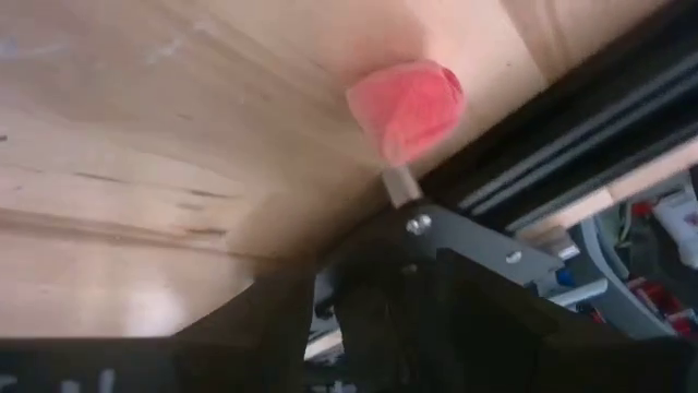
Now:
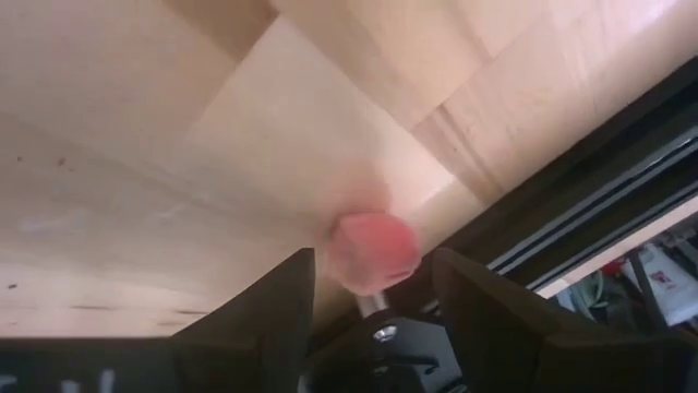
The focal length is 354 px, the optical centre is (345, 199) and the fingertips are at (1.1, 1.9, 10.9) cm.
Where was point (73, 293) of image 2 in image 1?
[77, 156]
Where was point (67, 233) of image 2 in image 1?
[58, 70]
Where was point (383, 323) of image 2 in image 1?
[416, 210]
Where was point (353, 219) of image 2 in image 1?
[382, 72]
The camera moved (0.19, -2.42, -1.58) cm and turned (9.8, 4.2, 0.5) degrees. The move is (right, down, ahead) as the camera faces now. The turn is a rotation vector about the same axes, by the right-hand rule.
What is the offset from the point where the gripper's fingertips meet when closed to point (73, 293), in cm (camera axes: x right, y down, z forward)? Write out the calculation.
In image 1: (77, 156)
Lens distortion: small
With the camera's turn undone = (77, 156) rotated by (-9.8, -4.2, -0.5) degrees = (35, 219)
Disparity in y = 219 - 293 = -74 px
Pixels from centre = 219 - 199 = 20 px
Depth = (focal length × move down - pixels from centre × move ahead) / disparity = (354 × (-2.42) - 20 × (-1.58)) / (-74) = (-856.68 - (-31.6)) / (-74) = -825.08 / (-74) = 11.1 cm
Right of the camera = (x - centre x) × depth / focal length = (73 - 345) × 11.1 / 354 = -8.5 cm
Down from the camera = (y - centre y) × depth / focal length = (293 - 199) × 11.1 / 354 = 2.9 cm
Offset = (right, down, depth) - fingertips = (-8.5, 2.9, 11.1) - (1.1, 1.9, 10.9) = (-9.6, 1.0, 0.2) cm
Between the fingers? no
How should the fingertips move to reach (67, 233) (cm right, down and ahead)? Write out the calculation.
In image 1: (58, 70)
Lens distortion: small
With the camera's turn undone = (58, 70) rotated by (-9.8, -4.2, -0.5) degrees = (27, 132)
Disparity in y = 132 - 233 = -101 px
Pixels from centre = 132 - 199 = -67 px
Depth = (focal length × move down - pixels from centre × move ahead) / disparity = (354 × (-2.42) - (-67) × (-1.58)) / (-101) = (-856.68 - 105.86) / (-101) = -962.54 / (-101) = 9.5 cm
Right of the camera = (x - centre x) × depth / focal length = (67 - 345) × 9.5 / 354 = -7.5 cm
Down from the camera = (y - centre y) × depth / focal length = (233 - 199) × 9.5 / 354 = 0.9 cm
Offset = (right, down, depth) - fingertips = (-7.5, 0.9, 9.5) - (1.1, 1.9, 10.9) = (-8.6, -1.0, -1.4) cm
Between the fingers? no
